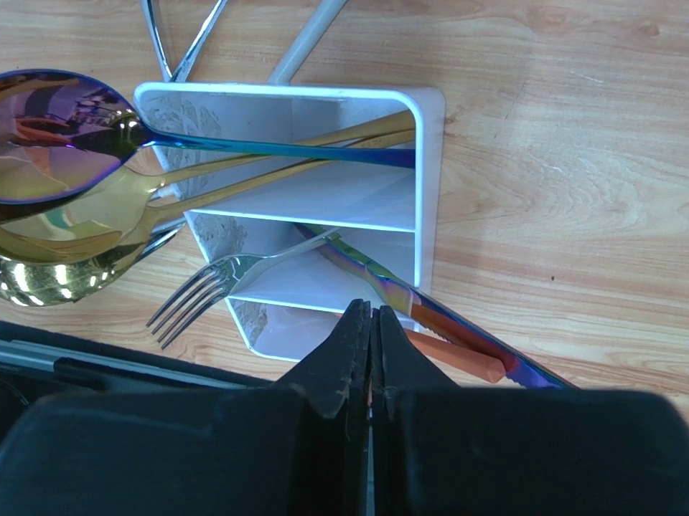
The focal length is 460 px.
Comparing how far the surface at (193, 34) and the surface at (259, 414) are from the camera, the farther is the surface at (193, 34).
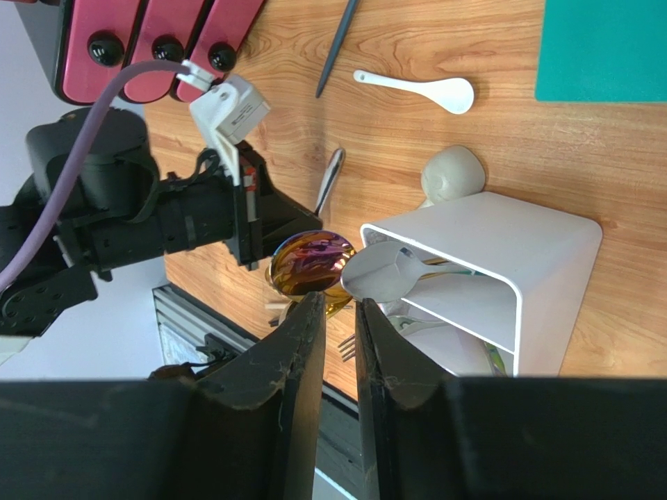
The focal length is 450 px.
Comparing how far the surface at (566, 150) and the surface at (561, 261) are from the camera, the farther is the surface at (566, 150).
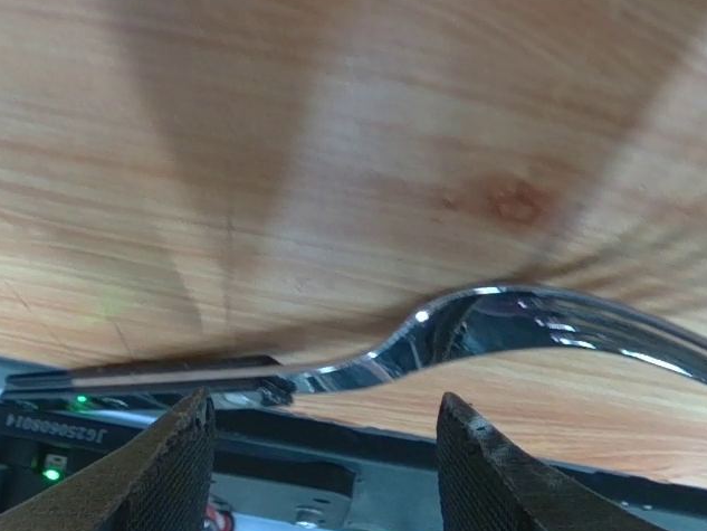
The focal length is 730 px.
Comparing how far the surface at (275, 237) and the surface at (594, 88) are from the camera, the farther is the surface at (275, 237).
